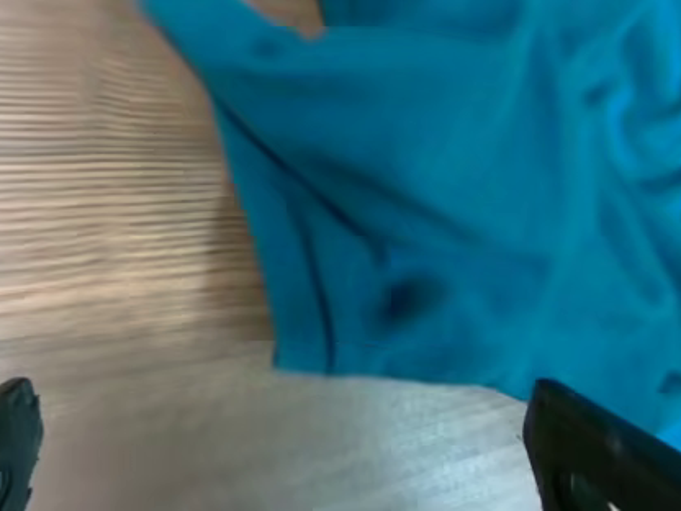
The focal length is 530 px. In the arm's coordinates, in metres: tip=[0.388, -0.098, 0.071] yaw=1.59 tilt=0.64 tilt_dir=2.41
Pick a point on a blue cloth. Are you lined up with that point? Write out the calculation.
Blue cloth: pixel (616, 149)
Going straight down, the gripper lands at: (163, 318)
Gap right in the picture ≈ 0.216 m
Gap up in the picture ≈ 0.068 m
Picture right, in the arm's axes = (cos(yaw), sin(yaw)) = (cos(1.59), sin(1.59)) = (-0.019, 1.000)
Picture up, in the arm's axes = (-sin(yaw), cos(yaw)) = (-1.000, -0.019)
Move = gap right · picture right + gap up · picture up = 0.216 · (-0.019, 1.000) + 0.068 · (-1.000, -0.019) = (-0.072, 0.215) m
Goal = tip + move = (0.388, -0.098) + (-0.072, 0.215) = (0.316, 0.117) m
Length of the move = √((-0.072)² + 0.215²) = 0.227 m
Lined up (within 0.02 m)? 0.227 ≥ 0.02, so no
